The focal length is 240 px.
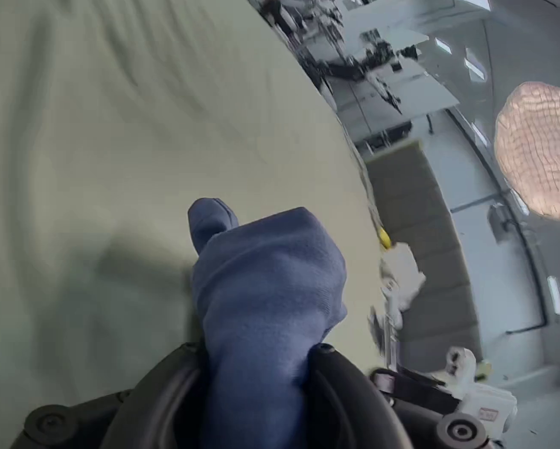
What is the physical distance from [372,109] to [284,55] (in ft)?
9.124

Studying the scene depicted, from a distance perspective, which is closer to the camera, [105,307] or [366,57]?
[105,307]

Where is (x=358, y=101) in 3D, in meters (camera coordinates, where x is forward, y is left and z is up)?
(3.278, -1.217, 1.861)

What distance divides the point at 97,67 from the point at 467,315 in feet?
3.810

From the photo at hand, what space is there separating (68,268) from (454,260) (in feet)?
3.679

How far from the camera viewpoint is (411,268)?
2.799ft

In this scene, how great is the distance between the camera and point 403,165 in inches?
45.69

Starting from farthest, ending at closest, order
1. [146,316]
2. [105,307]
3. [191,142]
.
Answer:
[191,142]
[146,316]
[105,307]

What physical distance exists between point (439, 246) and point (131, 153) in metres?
1.092

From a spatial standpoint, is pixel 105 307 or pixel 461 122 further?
pixel 461 122

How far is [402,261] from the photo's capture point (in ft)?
2.812

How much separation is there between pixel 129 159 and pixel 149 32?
200mm

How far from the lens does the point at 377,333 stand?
2.023 feet

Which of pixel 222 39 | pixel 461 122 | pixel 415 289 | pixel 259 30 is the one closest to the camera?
pixel 222 39

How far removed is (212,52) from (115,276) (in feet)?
1.215

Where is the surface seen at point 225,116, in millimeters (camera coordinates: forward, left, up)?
(298, 71, 144)

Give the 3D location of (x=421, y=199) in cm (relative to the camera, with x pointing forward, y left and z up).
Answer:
(103.3, -67.6, 12.5)

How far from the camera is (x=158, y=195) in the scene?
179 mm

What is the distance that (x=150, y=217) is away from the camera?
0.551 feet

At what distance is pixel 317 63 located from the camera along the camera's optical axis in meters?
2.350

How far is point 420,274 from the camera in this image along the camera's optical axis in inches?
34.07

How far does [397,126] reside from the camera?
101.47 inches

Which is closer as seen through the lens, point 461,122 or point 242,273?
point 242,273
